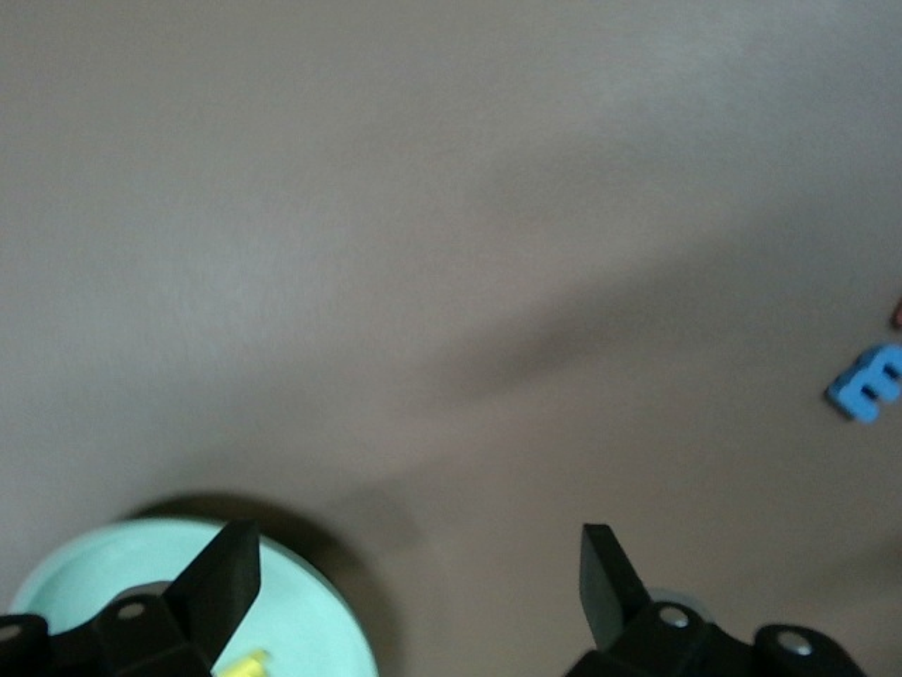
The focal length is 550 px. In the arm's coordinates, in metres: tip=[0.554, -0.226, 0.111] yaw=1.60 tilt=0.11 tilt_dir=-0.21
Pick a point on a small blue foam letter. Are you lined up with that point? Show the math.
Small blue foam letter: at (868, 381)
Where the gripper would land: (441, 422)
Gap right in the image ≈ 0.209 m
Gap up in the image ≈ 0.021 m
Image right, in the arm's axes = (cos(yaw), sin(yaw)) = (cos(1.60), sin(1.60)) = (-0.029, 1.000)
Image up, in the arm's axes = (-sin(yaw), cos(yaw)) = (-1.000, -0.029)
Move = gap right × image right + gap up × image up = 0.209 × (-0.029, 1.000) + 0.021 × (-1.000, -0.029) = (-0.027, 0.208) m
New position = tip + move = (0.554, -0.226) + (-0.027, 0.208) = (0.527, -0.018) m
Length of the move = √((-0.027)² + 0.208²) = 0.210 m
Lined up (within 0.02 m)? 0.210 ≥ 0.02, so no
